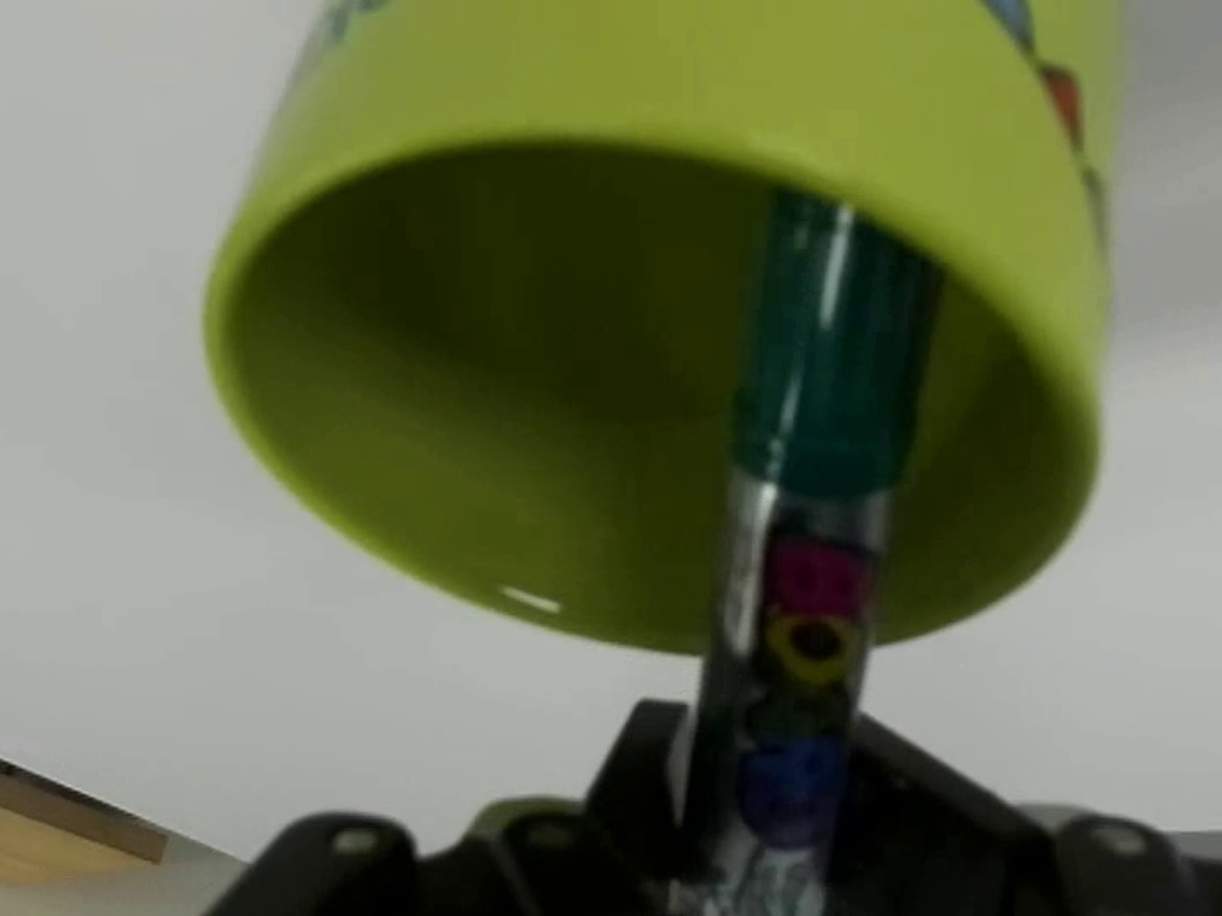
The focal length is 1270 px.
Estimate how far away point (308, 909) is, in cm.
10.9
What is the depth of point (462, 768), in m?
0.550
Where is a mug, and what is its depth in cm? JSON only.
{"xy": [474, 317], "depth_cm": 16.9}
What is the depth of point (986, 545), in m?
0.139
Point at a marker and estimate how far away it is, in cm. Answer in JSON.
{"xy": [782, 728], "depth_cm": 14.2}
